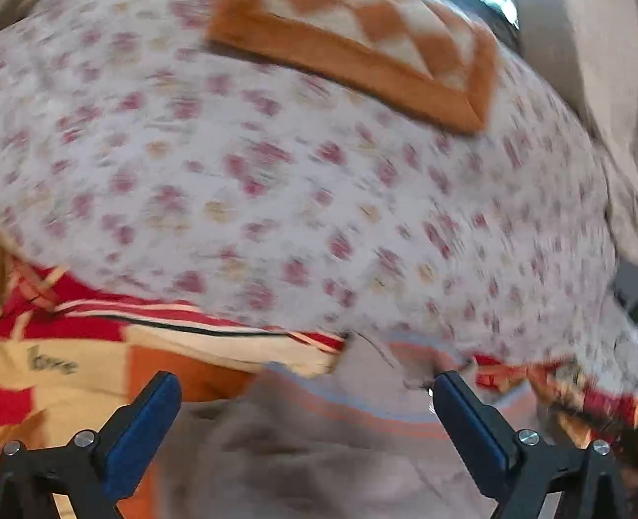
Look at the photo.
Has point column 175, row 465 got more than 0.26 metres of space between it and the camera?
no

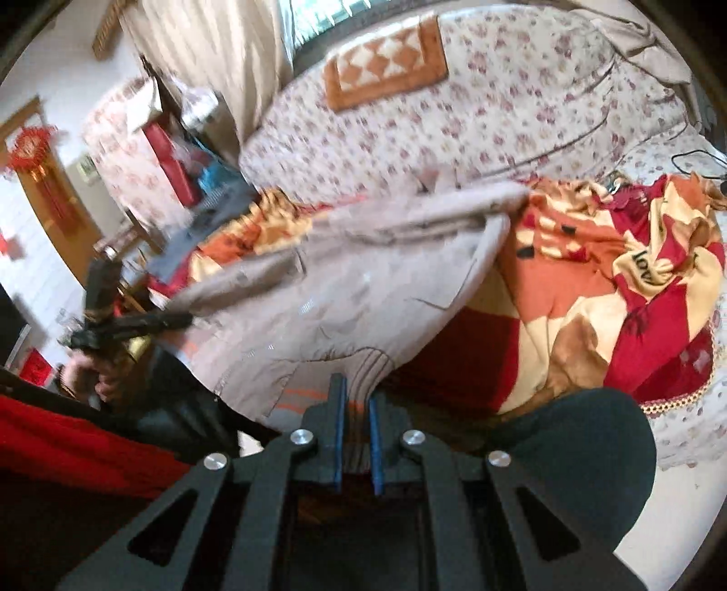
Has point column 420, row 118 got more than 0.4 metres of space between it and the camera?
yes

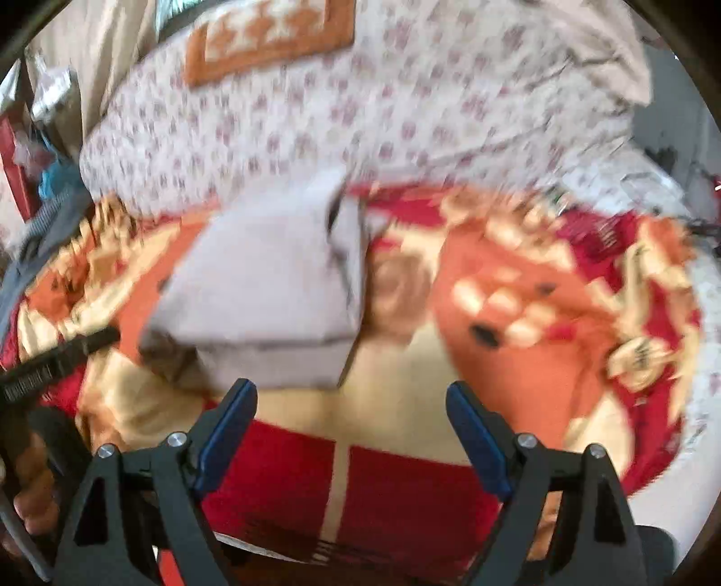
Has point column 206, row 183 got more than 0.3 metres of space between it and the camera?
yes

